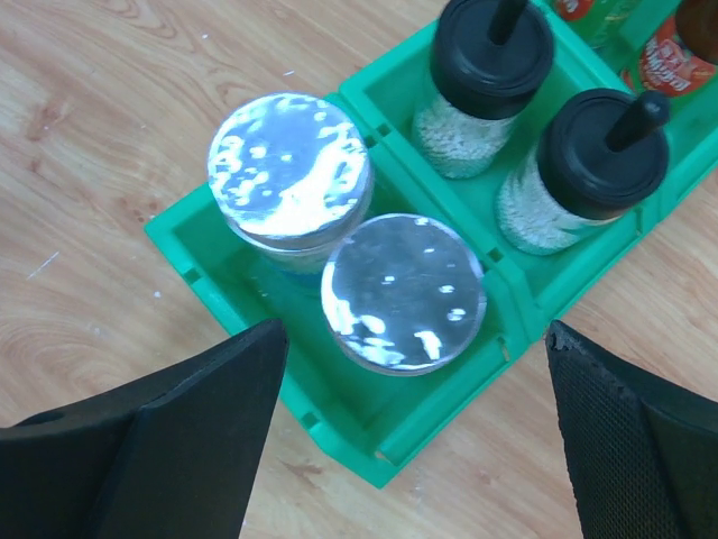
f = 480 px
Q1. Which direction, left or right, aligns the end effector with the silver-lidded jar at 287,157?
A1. left

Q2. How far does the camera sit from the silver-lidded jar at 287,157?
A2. 0.169 m

